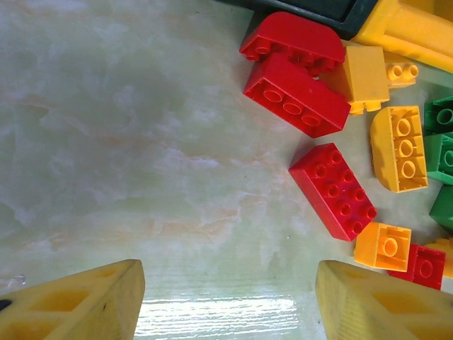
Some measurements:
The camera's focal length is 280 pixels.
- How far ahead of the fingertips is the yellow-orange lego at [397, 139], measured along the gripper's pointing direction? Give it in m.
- 0.132 m.
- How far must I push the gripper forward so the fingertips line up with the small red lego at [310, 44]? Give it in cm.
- Around 12.1 cm forward.
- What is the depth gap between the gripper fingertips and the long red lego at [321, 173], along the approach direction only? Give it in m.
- The long red lego at [321, 173]: 0.092 m.
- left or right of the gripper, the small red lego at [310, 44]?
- Right, as far as I can tell.
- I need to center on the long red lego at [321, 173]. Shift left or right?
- Hmm, right.
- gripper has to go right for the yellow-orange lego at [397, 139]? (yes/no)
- Yes
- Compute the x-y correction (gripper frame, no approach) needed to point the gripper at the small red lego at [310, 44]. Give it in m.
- You'd move 0.049 m right and 0.057 m up.
